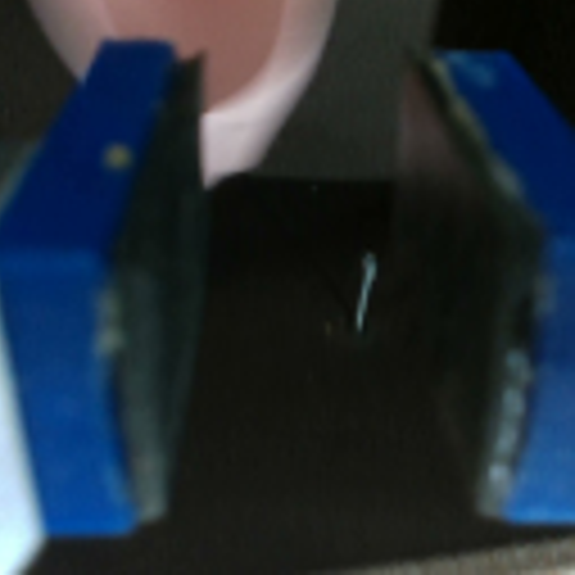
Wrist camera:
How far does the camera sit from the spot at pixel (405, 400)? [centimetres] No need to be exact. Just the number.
64
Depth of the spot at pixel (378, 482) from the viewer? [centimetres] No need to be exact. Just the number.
66
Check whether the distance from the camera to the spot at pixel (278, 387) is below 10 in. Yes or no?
no
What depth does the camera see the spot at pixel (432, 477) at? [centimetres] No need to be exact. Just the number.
64
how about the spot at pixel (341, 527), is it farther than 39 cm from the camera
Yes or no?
yes
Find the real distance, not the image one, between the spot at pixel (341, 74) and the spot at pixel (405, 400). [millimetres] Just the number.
283
